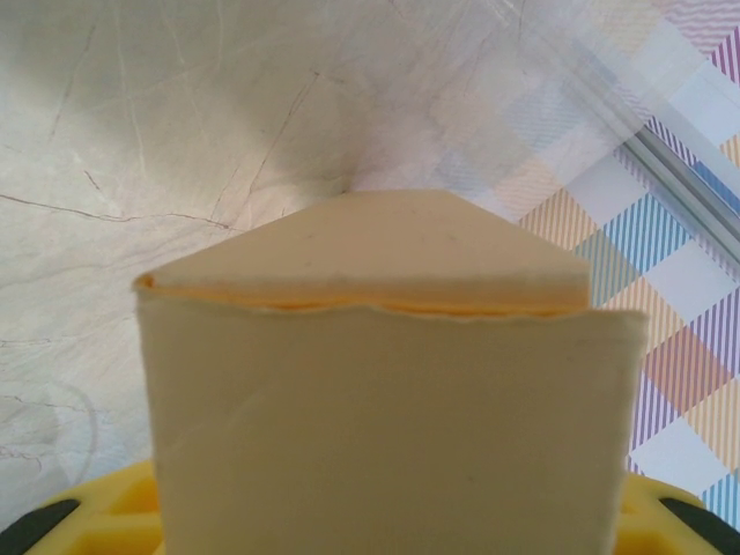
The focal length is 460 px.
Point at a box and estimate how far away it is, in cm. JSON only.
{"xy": [393, 429], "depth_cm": 4.7}
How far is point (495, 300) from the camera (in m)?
0.050
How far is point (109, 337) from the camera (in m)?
0.158
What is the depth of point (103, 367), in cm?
17.7
